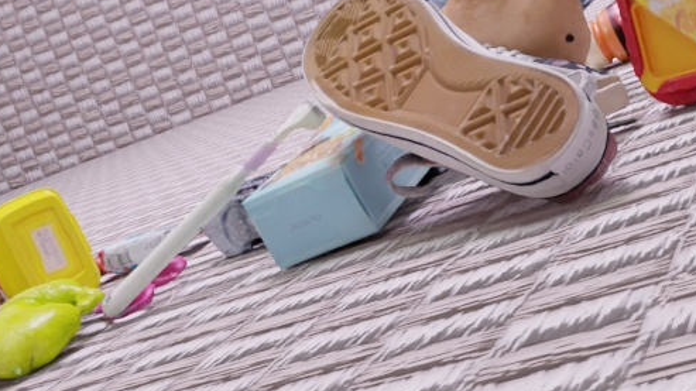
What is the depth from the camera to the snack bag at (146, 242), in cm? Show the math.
Edge pixels: (101, 273), (202, 234)
Physical size across the line of sight ~ 8.7 cm
Size in the image = sqrt((202 - 101)**2 + (273 - 234)**2) = 108 px
Focal length ~ 1300 px
Distance from the camera = focal length * physical size / size in the image = 1300 * 8.7 / 108 = 104.7 cm
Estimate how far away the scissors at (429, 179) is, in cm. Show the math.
Edge pixels: (419, 182), (640, 125)
Physical size across the line of sight ~ 14.9 cm
Size in the image = sqrt((640 - 419)**2 + (182 - 125)**2) = 228 px
Distance from the camera = focal length * physical size / size in the image = 1300 * 14.9 / 228 = 85.0 cm
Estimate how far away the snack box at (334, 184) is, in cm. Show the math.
Edge pixels: (275, 262), (401, 150)
Physical size across the line of sight ~ 10.9 cm
Size in the image = sqrt((401 - 275)**2 + (262 - 150)**2) = 169 px
Distance from the camera = focal length * physical size / size in the image = 1300 * 10.9 / 169 = 83.8 cm
